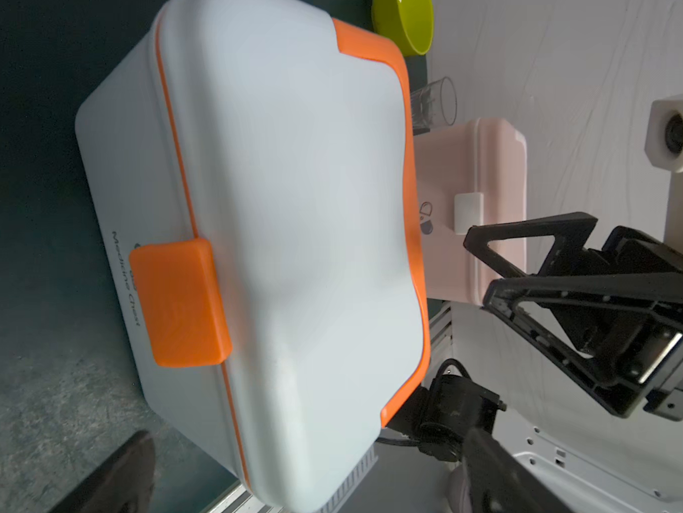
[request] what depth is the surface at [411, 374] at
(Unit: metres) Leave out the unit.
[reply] 0.214
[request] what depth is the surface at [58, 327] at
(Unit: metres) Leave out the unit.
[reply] 0.184
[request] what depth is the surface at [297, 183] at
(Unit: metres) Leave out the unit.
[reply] 0.137
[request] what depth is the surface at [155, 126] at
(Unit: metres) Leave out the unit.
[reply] 0.124
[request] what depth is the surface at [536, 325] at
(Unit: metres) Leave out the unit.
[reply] 0.235
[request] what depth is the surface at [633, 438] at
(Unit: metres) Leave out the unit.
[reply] 0.591
